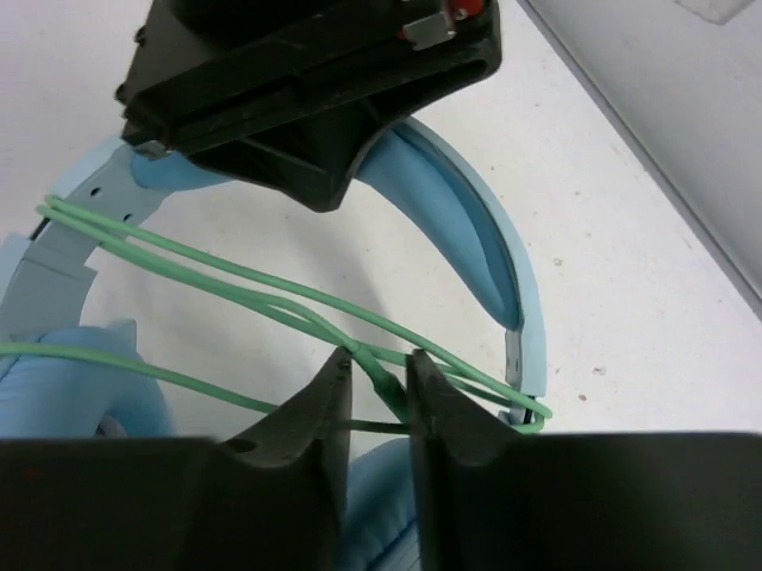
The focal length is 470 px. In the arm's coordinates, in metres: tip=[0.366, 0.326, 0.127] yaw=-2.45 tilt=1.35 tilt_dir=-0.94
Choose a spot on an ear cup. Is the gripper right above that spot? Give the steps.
Ear cup: at (60, 394)
Spot straight below the gripper: (321, 442)
Offset right in the picture ≈ -0.089 m
Offset up in the picture ≈ -0.015 m (as if seen from straight overhead; perspective puts the point's pixel above the landing spot)
Picture right, in the arm's axes = (cos(yaw), sin(yaw)) = (cos(-2.45), sin(-2.45)) = (-0.770, -0.638)
Picture up, in the arm's axes = (-sin(yaw), cos(yaw)) = (0.638, -0.770)
Move = offset right × picture right + offset up × picture up = -0.089 × (-0.770, -0.638) + (-0.015) × (0.638, -0.770) = (0.059, 0.068) m
Goal = tip + move = (0.366, 0.326) + (0.059, 0.068) = (0.425, 0.394) m
Distance to move = √(0.059² + 0.068²) = 0.090 m
Lined up (within 0.02 m)? 0.090 ≥ 0.02, so no
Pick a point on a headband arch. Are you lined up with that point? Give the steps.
Headband arch: at (476, 238)
Spot straight below the gripper: (321, 442)
Offset right in the picture ≈ 0.027 m
Offset up in the picture ≈ 0.037 m
Picture right, in the arm's axes = (cos(yaw), sin(yaw)) = (cos(-2.45), sin(-2.45)) = (-0.770, -0.638)
Picture up, in the arm's axes = (-sin(yaw), cos(yaw)) = (0.638, -0.770)
Move = offset right × picture right + offset up × picture up = 0.027 × (-0.770, -0.638) + 0.037 × (0.638, -0.770) = (0.003, -0.046) m
Goal = tip + move = (0.366, 0.326) + (0.003, -0.046) = (0.369, 0.280) m
Distance to move = √(0.003² + (-0.046)²) = 0.046 m
Lined up (within 0.02 m)? 0.046 ≥ 0.02, so no
